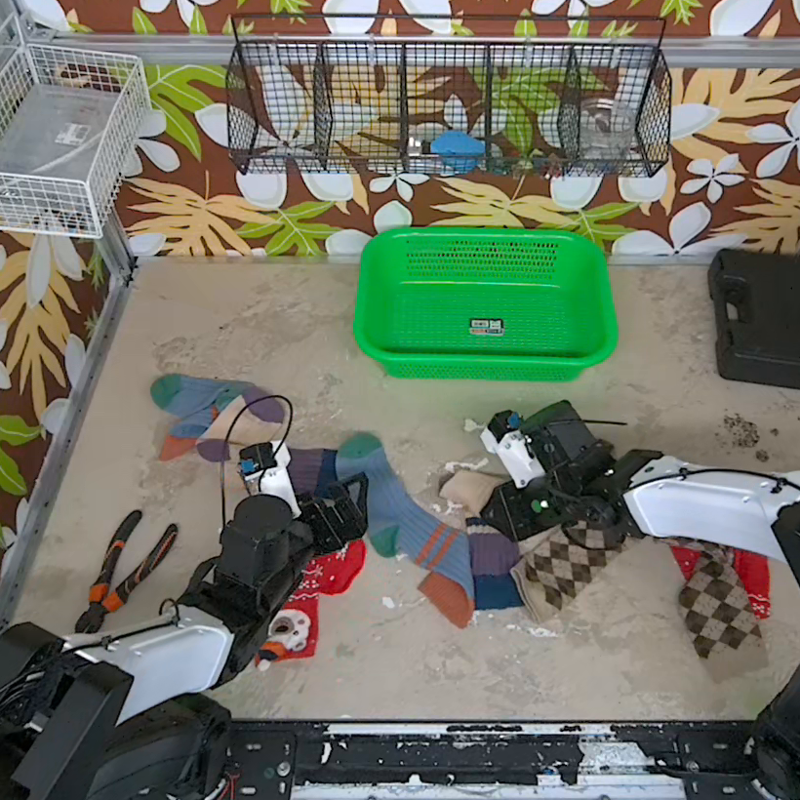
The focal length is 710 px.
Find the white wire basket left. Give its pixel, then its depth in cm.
(36, 141), 86.2 cm
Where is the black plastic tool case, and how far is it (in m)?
(783, 319), 1.096 m
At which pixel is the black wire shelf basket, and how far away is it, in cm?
(413, 94), 99.0 cm
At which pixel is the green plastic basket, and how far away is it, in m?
(449, 303), 1.167 m
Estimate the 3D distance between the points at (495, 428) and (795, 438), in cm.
48.1
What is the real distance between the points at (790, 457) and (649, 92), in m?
0.540
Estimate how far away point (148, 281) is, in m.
1.238
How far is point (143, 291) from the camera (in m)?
1.207
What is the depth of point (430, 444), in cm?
100.7
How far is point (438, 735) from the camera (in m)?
0.785
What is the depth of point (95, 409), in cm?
105.9
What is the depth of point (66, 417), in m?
1.083
